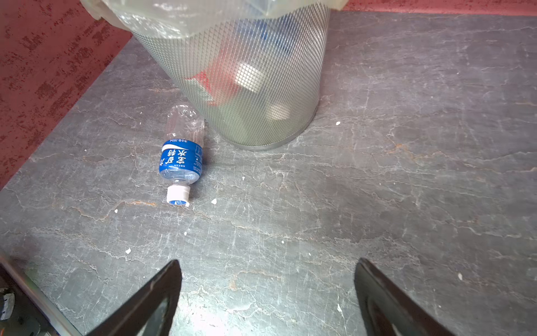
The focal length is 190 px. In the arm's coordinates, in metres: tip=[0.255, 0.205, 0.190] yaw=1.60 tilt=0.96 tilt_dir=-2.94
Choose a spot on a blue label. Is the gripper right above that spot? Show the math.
Blue label: at (181, 152)
Spot straight below the gripper: (295, 267)
Offset right in the image ≈ -0.157 m
Offset up in the image ≈ 0.149 m
Image right, in the arm's axes = (cos(yaw), sin(yaw)) = (cos(1.60), sin(1.60)) = (-0.029, 1.000)
Image up, in the arm's axes = (-sin(yaw), cos(yaw)) = (-1.000, -0.029)
Move = offset right × image right + offset up × image up = -0.157 × (-0.029, 1.000) + 0.149 × (-1.000, -0.029) = (-0.144, -0.161) m
Goal = tip + move = (0.255, 0.205) + (-0.144, -0.161) = (0.111, 0.044) m
Distance to move = √((-0.144)² + (-0.161)²) = 0.216 m
Lined up (within 0.02 m)? 0.216 ≥ 0.02, so no
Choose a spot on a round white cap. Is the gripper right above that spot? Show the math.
Round white cap: at (178, 191)
Spot straight below the gripper: (295, 267)
Offset right in the image ≈ -0.165 m
Offset up in the image ≈ 0.096 m
Image right, in the arm's axes = (cos(yaw), sin(yaw)) = (cos(1.60), sin(1.60)) = (-0.029, 1.000)
Image up, in the arm's axes = (-sin(yaw), cos(yaw)) = (-1.000, -0.029)
Move = offset right × image right + offset up × image up = -0.165 × (-0.029, 1.000) + 0.096 × (-1.000, -0.029) = (-0.091, -0.168) m
Goal = tip + move = (0.255, 0.205) + (-0.091, -0.168) = (0.164, 0.037) m
Distance to move = √((-0.091)² + (-0.168)²) = 0.191 m
Lined up (within 0.02 m)? 0.191 ≥ 0.02, so no
